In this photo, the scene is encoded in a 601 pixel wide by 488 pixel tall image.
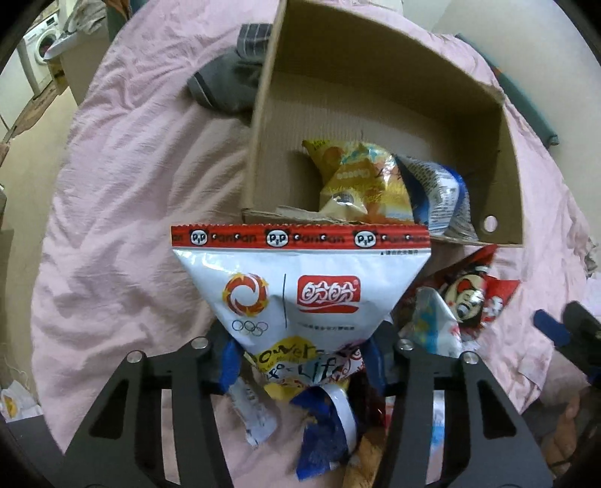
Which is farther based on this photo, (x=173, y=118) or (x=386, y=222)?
(x=173, y=118)

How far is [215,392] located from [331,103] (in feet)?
0.847

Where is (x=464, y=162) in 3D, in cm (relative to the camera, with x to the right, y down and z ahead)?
(22.5, -10.8, 24.9)

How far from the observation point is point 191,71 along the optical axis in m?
0.235

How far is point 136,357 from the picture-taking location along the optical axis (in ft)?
0.198

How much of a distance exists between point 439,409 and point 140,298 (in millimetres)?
198

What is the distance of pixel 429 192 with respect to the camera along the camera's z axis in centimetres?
18.9

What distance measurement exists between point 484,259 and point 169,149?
0.288 metres

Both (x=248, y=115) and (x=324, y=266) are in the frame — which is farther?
(x=248, y=115)

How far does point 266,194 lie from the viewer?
192 mm

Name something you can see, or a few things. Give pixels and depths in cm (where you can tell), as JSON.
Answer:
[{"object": "red top strip", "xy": [313, 238], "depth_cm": 7.4}, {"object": "blue-and-white bag", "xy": [440, 195], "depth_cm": 18.1}, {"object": "wrinkled pink sheet", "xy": [132, 169], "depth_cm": 17.1}, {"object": "yellow bag", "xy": [357, 180], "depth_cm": 17.2}, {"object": "red bag", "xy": [473, 297], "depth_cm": 13.3}, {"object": "open cardboard box", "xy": [503, 158]}]

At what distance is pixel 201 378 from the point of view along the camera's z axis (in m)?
0.061

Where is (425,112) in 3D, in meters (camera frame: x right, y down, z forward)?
(0.162, -0.170, 0.240)

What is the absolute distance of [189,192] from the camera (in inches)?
7.27

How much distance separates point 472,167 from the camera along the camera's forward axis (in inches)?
9.30

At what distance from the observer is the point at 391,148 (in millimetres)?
231

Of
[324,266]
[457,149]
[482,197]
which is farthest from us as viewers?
[457,149]

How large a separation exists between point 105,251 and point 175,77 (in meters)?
0.253
